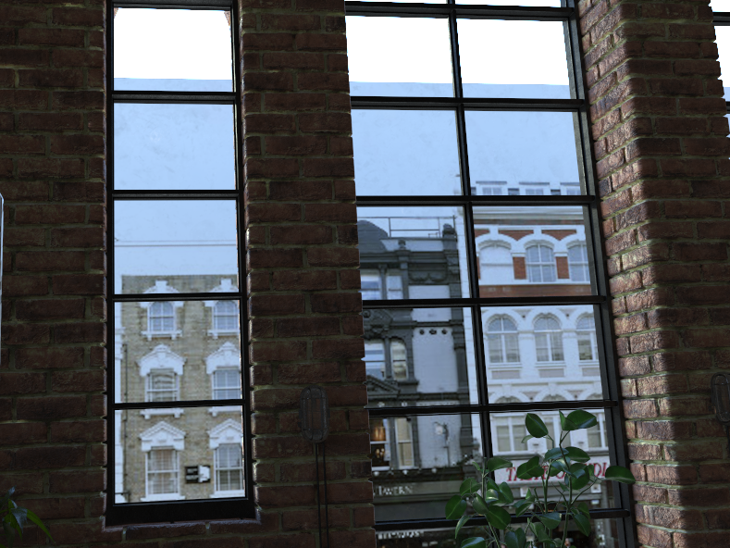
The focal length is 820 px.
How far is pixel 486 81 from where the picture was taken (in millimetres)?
2883

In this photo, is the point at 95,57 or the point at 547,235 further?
the point at 547,235

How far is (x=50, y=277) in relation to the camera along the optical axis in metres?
2.14

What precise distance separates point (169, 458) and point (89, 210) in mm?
735

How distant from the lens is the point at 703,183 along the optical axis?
2664 mm

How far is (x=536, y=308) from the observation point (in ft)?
9.09

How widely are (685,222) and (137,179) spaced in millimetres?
1668

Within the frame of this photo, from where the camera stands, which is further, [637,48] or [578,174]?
[578,174]

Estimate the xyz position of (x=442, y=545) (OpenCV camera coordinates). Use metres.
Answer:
(0.24, 0.83, 2.55)

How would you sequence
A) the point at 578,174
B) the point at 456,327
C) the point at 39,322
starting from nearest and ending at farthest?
the point at 39,322, the point at 456,327, the point at 578,174

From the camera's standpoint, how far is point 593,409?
9.03ft

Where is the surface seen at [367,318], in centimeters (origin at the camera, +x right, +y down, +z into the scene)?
(1, 14, 263)

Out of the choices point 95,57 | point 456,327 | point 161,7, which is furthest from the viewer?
point 456,327

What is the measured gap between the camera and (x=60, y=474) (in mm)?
2044

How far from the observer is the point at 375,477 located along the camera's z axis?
2539 mm

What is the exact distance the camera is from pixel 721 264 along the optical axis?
8.61 ft

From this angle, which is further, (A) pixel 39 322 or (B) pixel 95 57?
(B) pixel 95 57

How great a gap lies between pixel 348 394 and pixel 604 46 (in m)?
1.47

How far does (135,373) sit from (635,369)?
60.6 inches

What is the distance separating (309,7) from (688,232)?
1.34 m

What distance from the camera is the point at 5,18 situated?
87.6 inches

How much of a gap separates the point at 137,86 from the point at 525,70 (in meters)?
1.35

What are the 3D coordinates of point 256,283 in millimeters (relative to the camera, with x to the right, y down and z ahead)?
(-303, 27, 2265)
